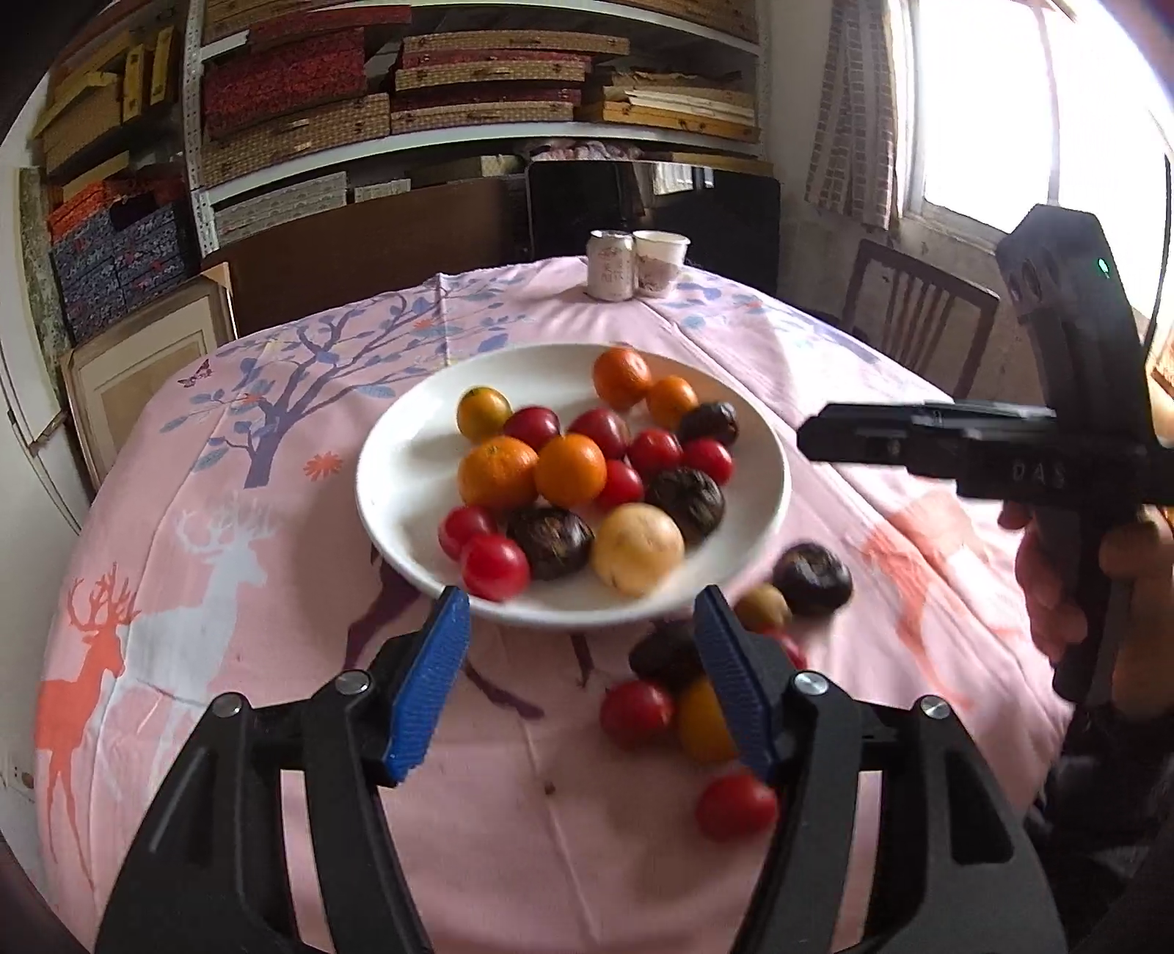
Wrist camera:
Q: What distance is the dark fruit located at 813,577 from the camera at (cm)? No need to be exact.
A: About 20cm.
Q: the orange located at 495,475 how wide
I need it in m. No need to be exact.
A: About 0.04m.
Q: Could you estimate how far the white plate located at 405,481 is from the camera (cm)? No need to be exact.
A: About 26cm.
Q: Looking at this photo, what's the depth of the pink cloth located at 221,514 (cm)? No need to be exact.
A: About 25cm.
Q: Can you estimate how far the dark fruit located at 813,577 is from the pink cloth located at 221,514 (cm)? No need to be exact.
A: About 38cm.
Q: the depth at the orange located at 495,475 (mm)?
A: About 224mm.
